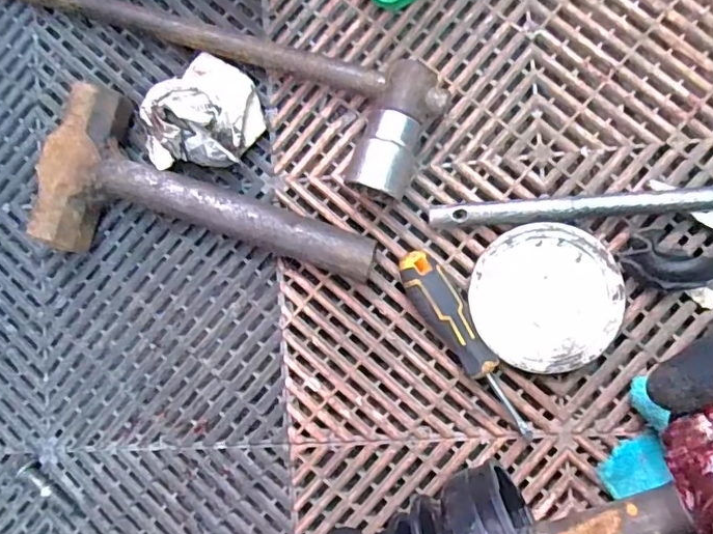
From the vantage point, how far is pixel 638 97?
416 millimetres

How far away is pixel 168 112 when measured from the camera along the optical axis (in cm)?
40.0

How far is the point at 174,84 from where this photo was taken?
40.1cm

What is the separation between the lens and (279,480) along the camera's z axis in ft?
1.438

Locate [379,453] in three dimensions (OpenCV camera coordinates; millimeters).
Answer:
(17, 139, 433)

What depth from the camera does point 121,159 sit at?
0.439m

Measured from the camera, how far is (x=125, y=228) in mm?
471

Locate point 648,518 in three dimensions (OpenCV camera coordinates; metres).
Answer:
(0.106, 0.091, 0.211)

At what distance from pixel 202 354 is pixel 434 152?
23.7 cm

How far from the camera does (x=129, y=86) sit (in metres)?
0.478

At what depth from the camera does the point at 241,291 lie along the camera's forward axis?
0.453m

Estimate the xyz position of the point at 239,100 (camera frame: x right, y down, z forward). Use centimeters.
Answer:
(-9.1, -12.9, 44.9)

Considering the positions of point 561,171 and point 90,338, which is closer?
point 561,171

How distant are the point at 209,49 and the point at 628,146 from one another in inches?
12.48

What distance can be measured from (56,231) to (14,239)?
0.085 m

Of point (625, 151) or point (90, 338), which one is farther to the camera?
point (90, 338)

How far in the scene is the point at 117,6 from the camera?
1.483ft

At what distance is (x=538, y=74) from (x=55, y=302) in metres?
0.419

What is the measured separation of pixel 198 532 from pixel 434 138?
351 millimetres

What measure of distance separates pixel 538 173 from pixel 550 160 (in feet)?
0.042

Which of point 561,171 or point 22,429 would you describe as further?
point 22,429
